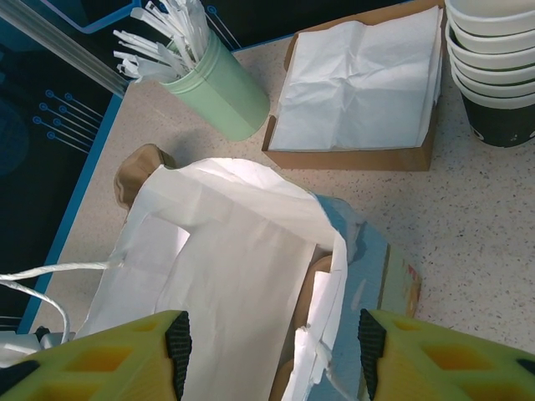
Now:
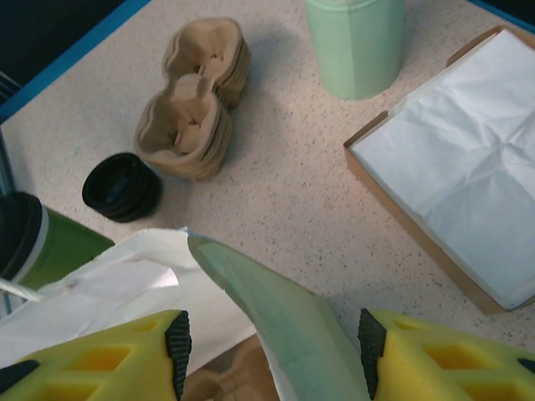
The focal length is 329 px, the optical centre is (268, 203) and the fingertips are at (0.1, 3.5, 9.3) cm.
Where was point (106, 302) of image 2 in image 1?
[152, 278]
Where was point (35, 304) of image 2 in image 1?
[108, 282]
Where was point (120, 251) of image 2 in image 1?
[138, 212]
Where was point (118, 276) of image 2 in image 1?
[146, 242]
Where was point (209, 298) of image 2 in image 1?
[232, 260]
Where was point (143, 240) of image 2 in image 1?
[147, 198]
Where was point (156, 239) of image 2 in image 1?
[155, 195]
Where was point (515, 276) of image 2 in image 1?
[411, 129]
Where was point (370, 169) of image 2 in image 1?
[289, 149]
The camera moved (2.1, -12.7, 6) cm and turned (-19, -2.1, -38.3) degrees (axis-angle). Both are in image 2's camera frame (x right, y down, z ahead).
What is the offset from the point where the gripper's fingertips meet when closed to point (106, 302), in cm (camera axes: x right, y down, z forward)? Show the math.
Same point in image 1: (152, 278)
Lens distortion: small
With the camera's turn undone = (152, 278) rotated by (19, 2.1, 38.3) degrees = (177, 91)
Disparity in y = 91 - 302 = -211 px
Pixels from centre = 91 - 203 = -112 px
Depth = (focal length * move down - pixels from centre * move ahead) / disparity = (329 * (-12.7) - (-112) * 6) / (-211) = (-4178.3 - (-672)) / (-211) = -3506.3 / (-211) = 16.6 cm
Right of the camera ≈ -8.3 cm
Down from the camera ≈ 5.1 cm
Offset = (right, down, depth) - fingertips = (-8.3, 5.1, 16.6) - (0.1, 3.5, 9.3) = (-8.4, 1.6, 7.3) cm
Would closing now pinch that exact spot? no
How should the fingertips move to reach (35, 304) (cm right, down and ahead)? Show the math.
Same point in image 1: (108, 282)
Lens distortion: small
With the camera's turn undone = (108, 282) rotated by (19, 2.1, 38.3) degrees = (139, 66)
Disparity in y = 66 - 304 = -238 px
Pixels from centre = 66 - 203 = -137 px
Depth = (focal length * move down - pixels from centre * move ahead) / disparity = (329 * (-12.7) - (-137) * 6) / (-238) = (-4178.3 - (-822)) / (-238) = -3356.3 / (-238) = 14.1 cm
Right of the camera ≈ -10.2 cm
Down from the camera ≈ 4.4 cm
Offset = (right, down, depth) - fingertips = (-10.2, 4.4, 14.1) - (0.1, 3.5, 9.3) = (-10.3, 0.9, 4.8) cm
Would closing now pinch that exact spot? no
